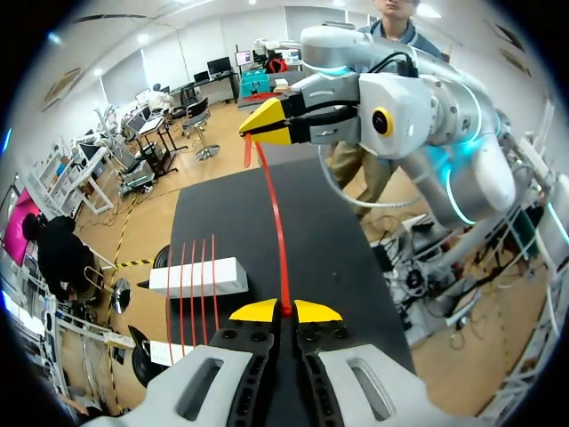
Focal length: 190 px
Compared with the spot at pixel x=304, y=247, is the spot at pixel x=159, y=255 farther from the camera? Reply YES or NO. YES
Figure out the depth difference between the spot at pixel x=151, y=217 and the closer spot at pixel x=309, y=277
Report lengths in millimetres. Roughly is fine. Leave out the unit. 1250
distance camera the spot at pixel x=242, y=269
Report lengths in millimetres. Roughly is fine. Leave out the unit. 501
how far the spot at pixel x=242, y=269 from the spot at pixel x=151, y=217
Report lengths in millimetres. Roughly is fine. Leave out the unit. 1946
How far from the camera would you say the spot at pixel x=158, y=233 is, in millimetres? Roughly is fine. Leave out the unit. 1631
